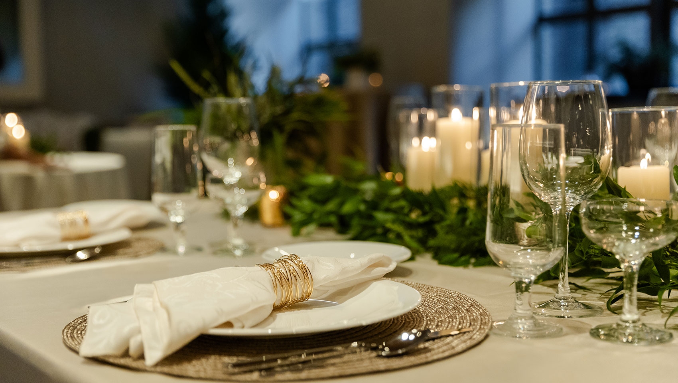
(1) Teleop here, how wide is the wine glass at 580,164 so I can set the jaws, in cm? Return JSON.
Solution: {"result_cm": 8.7}
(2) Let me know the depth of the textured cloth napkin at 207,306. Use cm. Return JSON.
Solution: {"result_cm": 76.1}
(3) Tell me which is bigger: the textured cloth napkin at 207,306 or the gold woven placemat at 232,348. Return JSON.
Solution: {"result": "gold woven placemat"}
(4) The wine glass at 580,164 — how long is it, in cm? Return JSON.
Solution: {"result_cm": 22.9}
